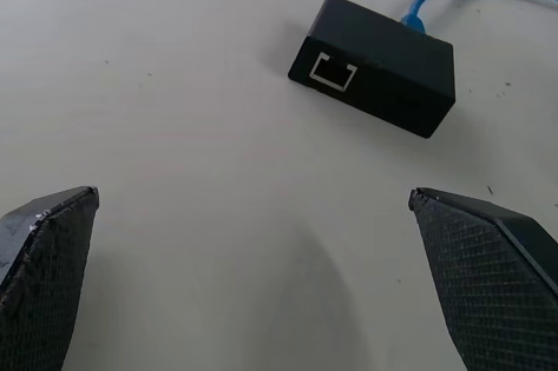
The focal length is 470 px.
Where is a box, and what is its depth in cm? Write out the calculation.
Pixel: (375, 67)
Endpoints: (308, 34), (454, 99)
Apparent size = √((454 - 308)² + (99 - 34)²) = 160 px
True size ≈ 5.7 cm
Depth = focal length · true size / apparent size = 470 · 5.7 / 160 = 16.7 cm
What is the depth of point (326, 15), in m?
0.184
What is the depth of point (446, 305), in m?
0.088
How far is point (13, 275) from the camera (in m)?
0.064
